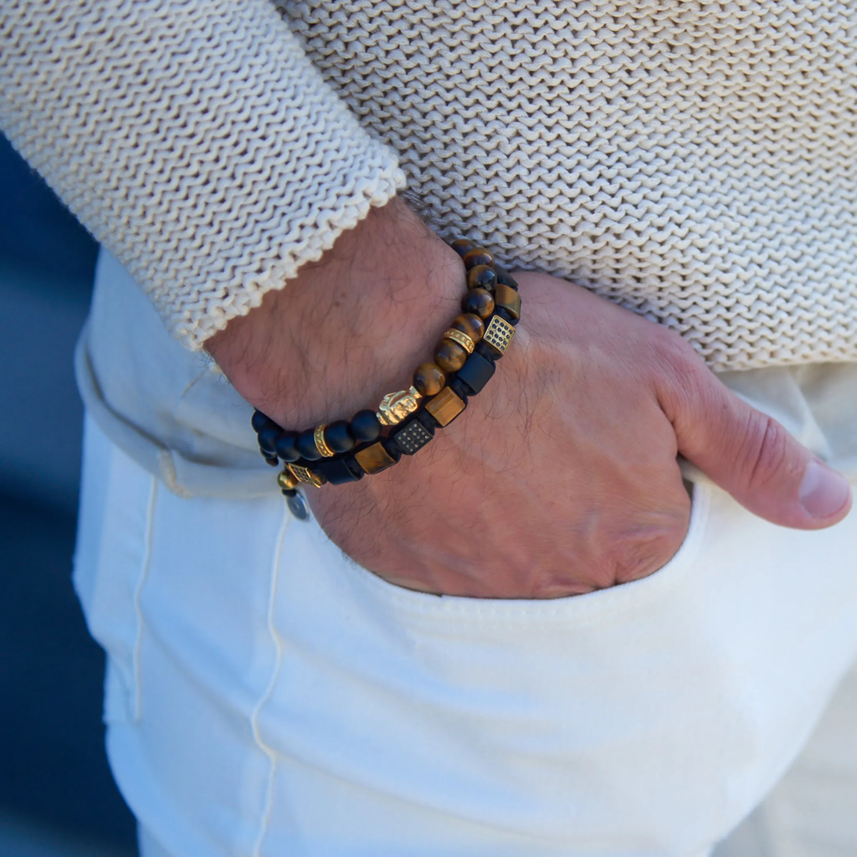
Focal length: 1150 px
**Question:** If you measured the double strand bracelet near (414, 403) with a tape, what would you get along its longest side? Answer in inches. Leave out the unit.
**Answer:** 3.0

